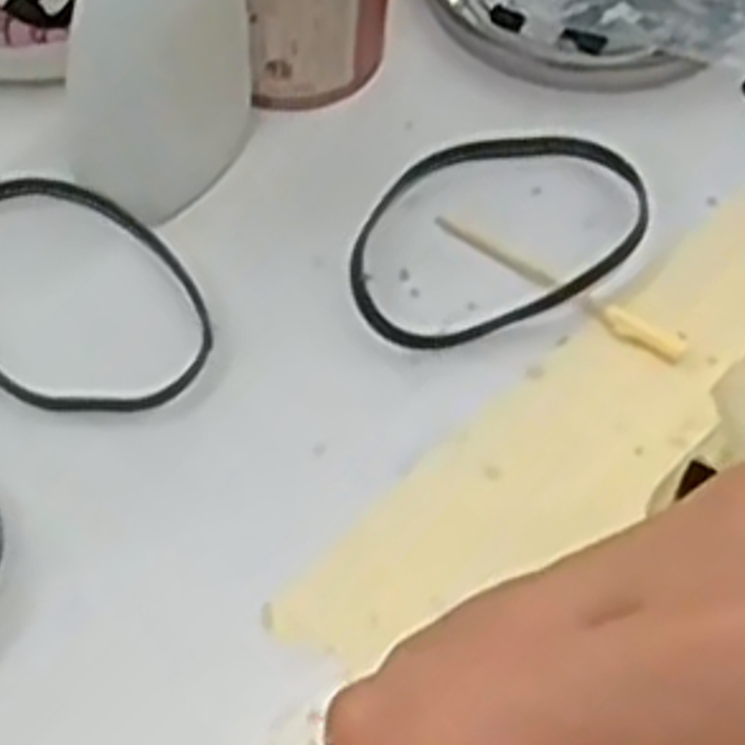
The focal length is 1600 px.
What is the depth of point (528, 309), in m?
0.339
